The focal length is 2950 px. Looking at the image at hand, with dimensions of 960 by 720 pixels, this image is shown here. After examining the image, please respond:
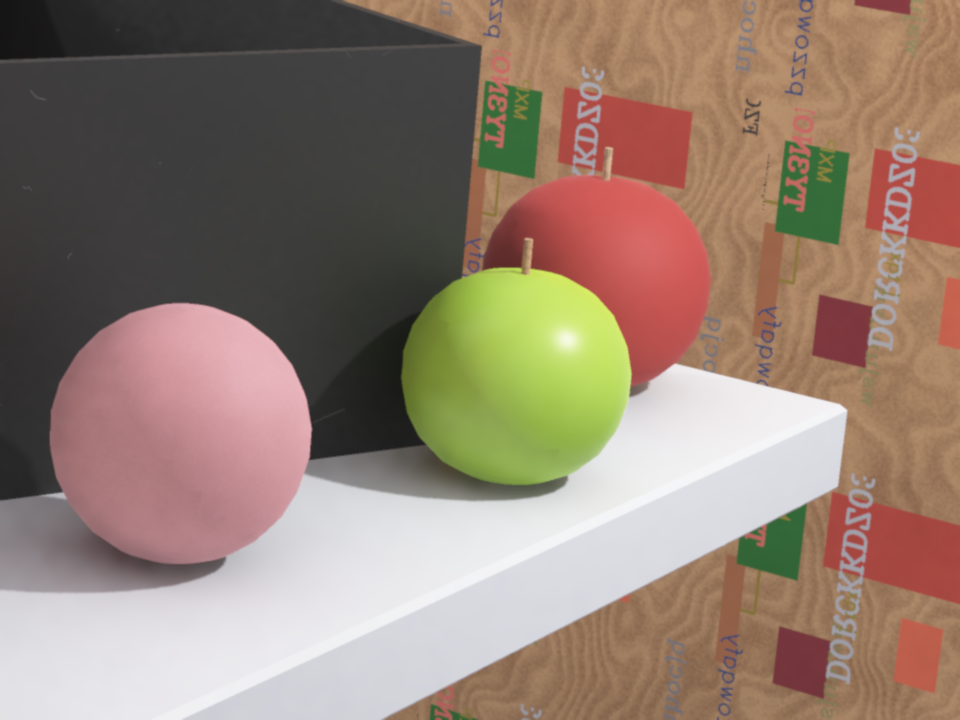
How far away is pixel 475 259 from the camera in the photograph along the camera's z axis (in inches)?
56.83

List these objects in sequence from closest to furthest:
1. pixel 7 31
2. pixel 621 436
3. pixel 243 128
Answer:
pixel 243 128, pixel 621 436, pixel 7 31

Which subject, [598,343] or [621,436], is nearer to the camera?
[598,343]

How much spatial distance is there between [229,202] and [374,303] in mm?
61

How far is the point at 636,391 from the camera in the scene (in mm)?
950

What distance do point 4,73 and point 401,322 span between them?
15.3 centimetres

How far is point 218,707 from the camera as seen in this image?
681 millimetres

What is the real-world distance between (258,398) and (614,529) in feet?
0.467

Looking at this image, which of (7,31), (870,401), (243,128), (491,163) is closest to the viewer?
(243,128)

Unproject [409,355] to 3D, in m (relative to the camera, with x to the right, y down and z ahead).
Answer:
(-0.020, -0.001, 0.835)

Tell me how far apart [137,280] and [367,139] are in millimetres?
80

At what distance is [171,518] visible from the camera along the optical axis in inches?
28.71

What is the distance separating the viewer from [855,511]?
1.357 m

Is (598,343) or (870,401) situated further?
(870,401)

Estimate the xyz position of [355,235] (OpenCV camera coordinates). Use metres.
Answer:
(-0.036, -0.036, 0.840)

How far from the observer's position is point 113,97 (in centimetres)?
78.2

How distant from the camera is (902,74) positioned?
130.3 cm

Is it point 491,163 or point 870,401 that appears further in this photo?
point 491,163

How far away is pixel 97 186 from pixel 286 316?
0.075 m

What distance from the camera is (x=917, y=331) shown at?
1.323 meters

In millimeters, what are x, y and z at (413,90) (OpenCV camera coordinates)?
(-19, -77, 838)

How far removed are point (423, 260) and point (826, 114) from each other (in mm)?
507

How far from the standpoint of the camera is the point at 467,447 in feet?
2.704
